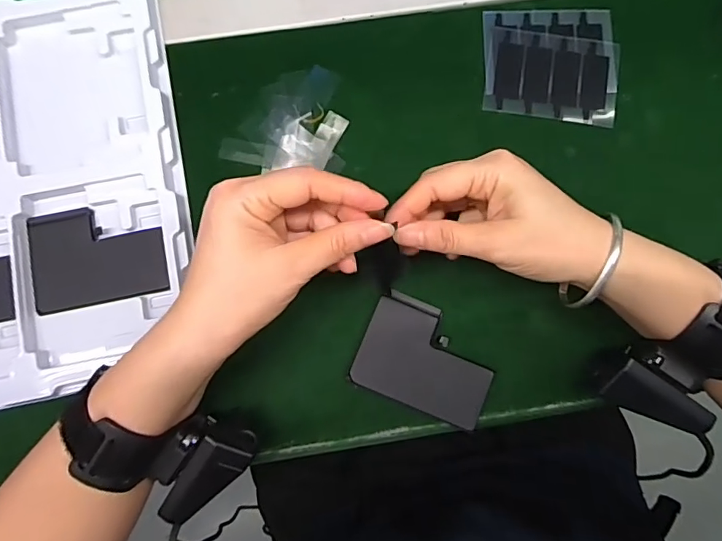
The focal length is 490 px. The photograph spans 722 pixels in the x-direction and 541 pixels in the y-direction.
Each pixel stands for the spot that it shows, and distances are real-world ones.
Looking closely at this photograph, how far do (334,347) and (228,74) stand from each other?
0.213m

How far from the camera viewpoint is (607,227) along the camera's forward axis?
0.251 meters

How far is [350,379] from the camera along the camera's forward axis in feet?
1.053

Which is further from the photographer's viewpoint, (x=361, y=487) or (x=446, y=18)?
(x=361, y=487)

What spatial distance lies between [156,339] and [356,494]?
33.3 centimetres

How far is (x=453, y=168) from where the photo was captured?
262 millimetres

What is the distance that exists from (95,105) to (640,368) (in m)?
0.399

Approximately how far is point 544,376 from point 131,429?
0.811 feet

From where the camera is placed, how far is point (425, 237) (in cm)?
27.2

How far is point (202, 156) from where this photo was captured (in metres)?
0.353

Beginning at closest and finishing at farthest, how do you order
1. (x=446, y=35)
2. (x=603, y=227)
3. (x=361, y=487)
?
1. (x=603, y=227)
2. (x=446, y=35)
3. (x=361, y=487)

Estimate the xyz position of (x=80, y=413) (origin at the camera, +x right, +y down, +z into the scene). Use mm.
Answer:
(-142, 73, 261)

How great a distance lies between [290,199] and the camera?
0.246 metres

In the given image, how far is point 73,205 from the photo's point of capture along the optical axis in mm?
350

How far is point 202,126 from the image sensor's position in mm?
359

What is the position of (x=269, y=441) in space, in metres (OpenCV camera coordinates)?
(-0.058, 0.110, 0.320)

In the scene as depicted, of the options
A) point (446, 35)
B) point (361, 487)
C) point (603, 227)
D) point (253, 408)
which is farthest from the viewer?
point (361, 487)

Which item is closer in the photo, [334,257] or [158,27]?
[334,257]

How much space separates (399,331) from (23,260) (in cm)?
25.4

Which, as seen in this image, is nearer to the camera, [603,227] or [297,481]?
[603,227]

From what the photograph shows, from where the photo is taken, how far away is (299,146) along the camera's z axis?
35.2 centimetres

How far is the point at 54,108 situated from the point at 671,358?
43.8cm

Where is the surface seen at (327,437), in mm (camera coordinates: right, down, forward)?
(-21, 110, 322)
